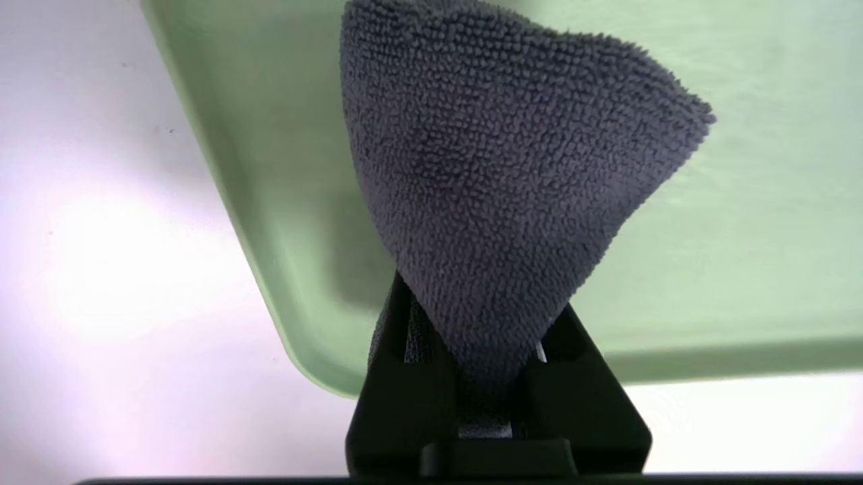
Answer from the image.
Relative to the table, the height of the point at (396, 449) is 91mm.
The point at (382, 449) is 91mm above the table.
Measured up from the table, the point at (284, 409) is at 0mm.
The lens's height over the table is 132mm.
